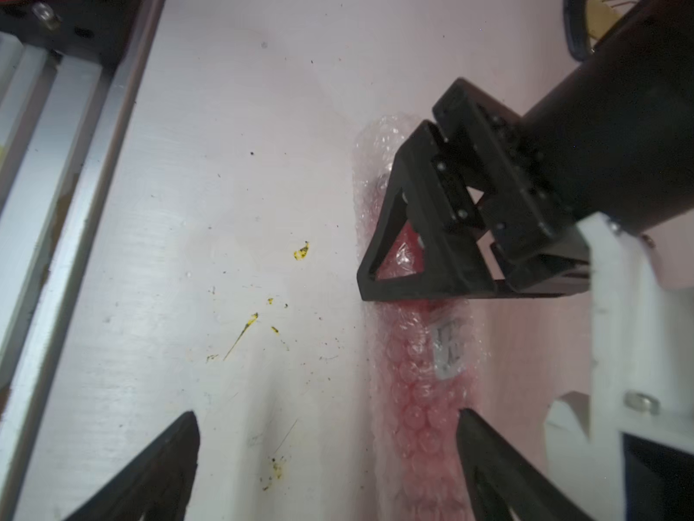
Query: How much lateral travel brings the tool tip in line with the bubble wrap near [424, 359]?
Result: Right 1.7 inches
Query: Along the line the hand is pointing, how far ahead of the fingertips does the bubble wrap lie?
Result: 1.8 inches
